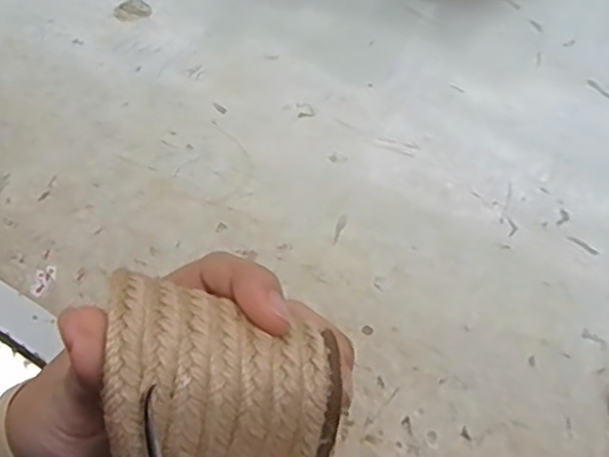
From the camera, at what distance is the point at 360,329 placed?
433 millimetres

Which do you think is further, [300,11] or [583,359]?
[300,11]

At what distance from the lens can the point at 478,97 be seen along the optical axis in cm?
53.1

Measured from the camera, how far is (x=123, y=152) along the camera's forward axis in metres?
0.472

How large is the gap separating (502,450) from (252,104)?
0.283m

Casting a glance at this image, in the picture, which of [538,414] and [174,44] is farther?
[174,44]

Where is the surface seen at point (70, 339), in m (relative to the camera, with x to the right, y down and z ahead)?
(-0.064, 0.030, 0.172)

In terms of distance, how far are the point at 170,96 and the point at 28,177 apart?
0.128 metres

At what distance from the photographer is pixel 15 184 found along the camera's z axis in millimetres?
448

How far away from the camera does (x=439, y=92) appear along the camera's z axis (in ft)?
1.743

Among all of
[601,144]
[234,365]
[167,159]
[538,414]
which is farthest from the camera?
[601,144]

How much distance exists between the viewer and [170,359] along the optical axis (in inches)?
7.18

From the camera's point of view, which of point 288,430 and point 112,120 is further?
point 112,120

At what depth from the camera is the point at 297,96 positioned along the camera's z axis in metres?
0.514

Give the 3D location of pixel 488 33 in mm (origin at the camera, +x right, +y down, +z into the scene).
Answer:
(148, -162, 562)

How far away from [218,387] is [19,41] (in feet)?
1.470

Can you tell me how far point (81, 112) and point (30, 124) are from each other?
41 millimetres

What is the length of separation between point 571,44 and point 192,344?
487mm

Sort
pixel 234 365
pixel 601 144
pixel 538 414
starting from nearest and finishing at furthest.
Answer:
pixel 234 365 < pixel 538 414 < pixel 601 144

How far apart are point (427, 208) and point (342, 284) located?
0.085 metres

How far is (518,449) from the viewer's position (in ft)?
1.358

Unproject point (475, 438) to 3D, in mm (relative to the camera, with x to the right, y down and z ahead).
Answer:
(93, 117, 413)

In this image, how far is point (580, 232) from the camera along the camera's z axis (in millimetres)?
485
